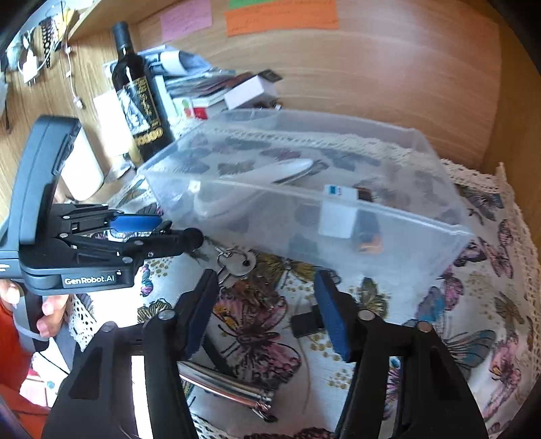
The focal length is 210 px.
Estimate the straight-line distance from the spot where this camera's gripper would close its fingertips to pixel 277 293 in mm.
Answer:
25

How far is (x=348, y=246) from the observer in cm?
13.1

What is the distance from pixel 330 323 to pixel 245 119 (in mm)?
273

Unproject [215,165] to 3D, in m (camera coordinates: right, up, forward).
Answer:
(-0.070, 0.082, 0.282)

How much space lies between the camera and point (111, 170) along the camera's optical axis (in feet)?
1.21

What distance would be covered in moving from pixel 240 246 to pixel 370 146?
9.56 inches

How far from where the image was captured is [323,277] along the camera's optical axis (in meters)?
0.11

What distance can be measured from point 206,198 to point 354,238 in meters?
0.11

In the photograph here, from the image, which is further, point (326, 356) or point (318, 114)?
point (318, 114)

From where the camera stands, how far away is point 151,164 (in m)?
0.17

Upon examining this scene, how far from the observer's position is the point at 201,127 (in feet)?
0.73

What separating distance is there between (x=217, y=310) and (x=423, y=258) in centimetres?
15.1

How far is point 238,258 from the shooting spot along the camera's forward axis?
0.17 metres

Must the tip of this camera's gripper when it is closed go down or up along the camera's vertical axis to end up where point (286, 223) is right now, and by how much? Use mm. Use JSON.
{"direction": "up", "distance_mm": 37}

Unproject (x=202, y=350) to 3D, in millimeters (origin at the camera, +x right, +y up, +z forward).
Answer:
(-43, -87, 120)

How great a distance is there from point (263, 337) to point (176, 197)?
12.9cm

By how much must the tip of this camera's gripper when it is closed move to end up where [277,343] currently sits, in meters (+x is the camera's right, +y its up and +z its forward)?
(0.007, -0.043, -0.008)

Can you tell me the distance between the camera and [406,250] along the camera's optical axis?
0.11 meters

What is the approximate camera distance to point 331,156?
27.4 centimetres

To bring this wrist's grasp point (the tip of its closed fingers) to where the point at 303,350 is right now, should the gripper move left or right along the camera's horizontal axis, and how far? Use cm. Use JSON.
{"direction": "right", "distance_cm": 2.3}

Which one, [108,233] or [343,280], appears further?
[108,233]

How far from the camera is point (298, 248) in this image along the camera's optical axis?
15.5 centimetres

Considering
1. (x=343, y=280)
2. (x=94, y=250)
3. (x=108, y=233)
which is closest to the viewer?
(x=94, y=250)

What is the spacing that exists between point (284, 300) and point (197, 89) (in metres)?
0.33

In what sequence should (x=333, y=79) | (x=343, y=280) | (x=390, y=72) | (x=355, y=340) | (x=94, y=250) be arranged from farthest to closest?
(x=333, y=79) > (x=390, y=72) > (x=343, y=280) > (x=94, y=250) > (x=355, y=340)

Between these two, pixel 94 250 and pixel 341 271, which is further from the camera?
pixel 341 271

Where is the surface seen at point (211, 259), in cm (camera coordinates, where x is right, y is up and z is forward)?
(-4.6, -3.1, 17.5)
